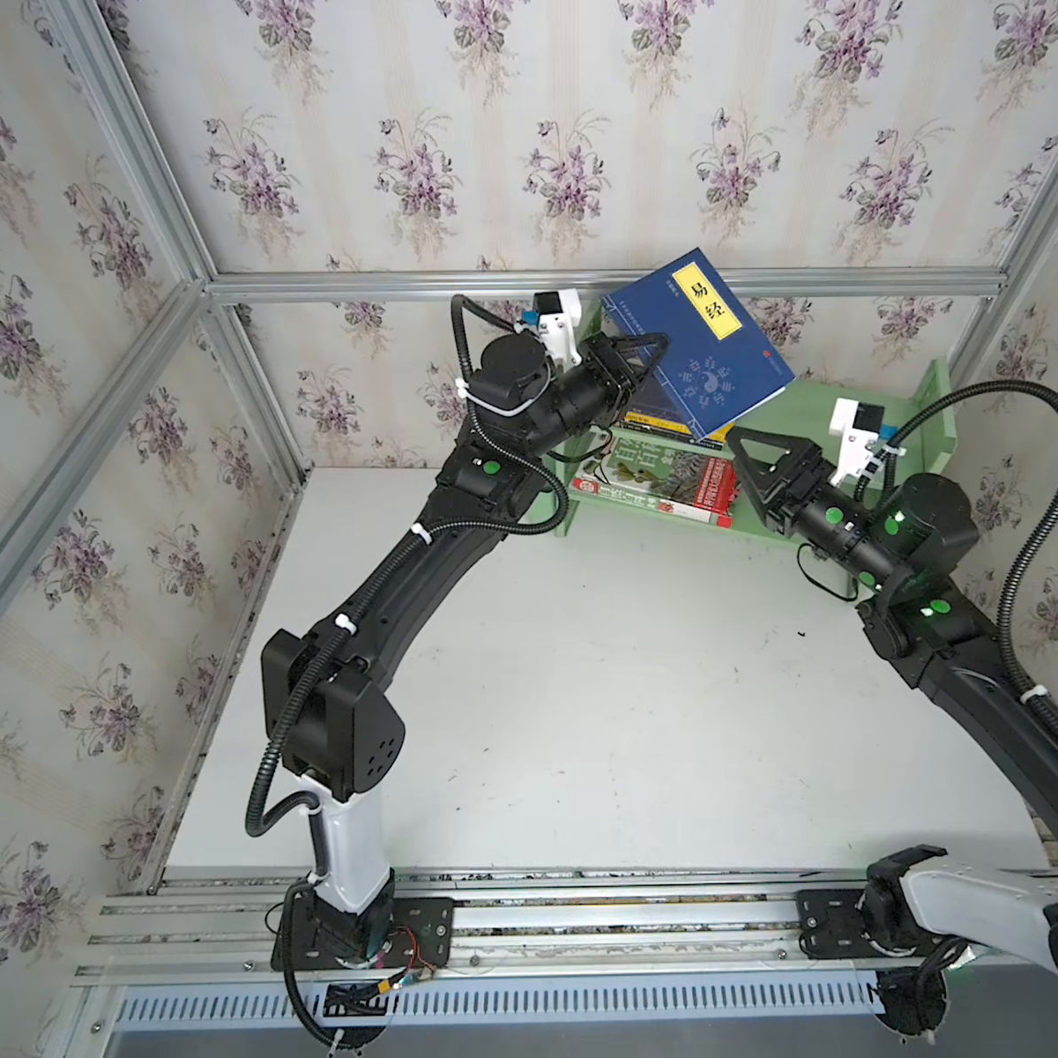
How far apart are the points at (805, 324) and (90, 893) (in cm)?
126.1
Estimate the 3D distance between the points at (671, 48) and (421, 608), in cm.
76.9
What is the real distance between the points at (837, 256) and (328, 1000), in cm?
118.8
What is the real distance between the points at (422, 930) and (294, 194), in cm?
99.2
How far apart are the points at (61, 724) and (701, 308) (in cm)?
84.5
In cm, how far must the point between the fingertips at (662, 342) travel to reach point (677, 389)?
5.7
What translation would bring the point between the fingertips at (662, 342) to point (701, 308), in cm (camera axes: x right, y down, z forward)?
4.4, -4.1, 1.2
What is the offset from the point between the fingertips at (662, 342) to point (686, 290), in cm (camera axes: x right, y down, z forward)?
2.8, -6.2, 1.8
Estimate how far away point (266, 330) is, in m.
1.10
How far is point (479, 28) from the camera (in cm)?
79.7
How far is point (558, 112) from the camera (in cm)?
86.2
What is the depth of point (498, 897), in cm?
77.5
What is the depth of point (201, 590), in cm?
97.9
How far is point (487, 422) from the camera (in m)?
0.58
